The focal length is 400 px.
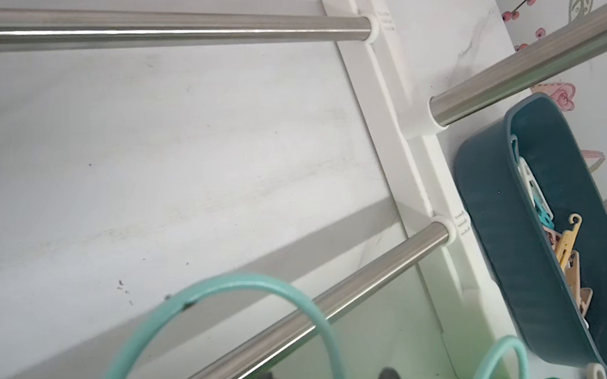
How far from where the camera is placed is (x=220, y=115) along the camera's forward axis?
0.243m

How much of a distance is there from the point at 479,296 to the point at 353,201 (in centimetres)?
11.1

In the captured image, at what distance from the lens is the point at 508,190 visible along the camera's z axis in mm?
329

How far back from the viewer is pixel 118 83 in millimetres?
213

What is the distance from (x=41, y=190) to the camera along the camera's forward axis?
183 millimetres

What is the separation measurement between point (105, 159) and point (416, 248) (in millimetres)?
190

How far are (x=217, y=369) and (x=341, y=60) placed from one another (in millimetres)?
233

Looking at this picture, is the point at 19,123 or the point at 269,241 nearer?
the point at 19,123

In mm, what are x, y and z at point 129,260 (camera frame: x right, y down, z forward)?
(-81, 31, 197)

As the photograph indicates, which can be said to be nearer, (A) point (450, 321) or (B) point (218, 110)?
(B) point (218, 110)

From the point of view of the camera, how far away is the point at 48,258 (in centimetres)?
18.0

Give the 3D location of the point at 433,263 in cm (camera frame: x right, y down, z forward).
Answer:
(10.0, 5.2, 30.1)

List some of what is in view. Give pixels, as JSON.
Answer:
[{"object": "hanger hook", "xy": [247, 279]}]

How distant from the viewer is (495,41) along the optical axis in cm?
52.0

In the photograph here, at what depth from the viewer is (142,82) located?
22.0cm

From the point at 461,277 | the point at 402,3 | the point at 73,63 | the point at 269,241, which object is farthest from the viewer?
the point at 402,3

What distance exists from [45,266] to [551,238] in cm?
45.9

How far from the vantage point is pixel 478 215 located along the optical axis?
364 millimetres
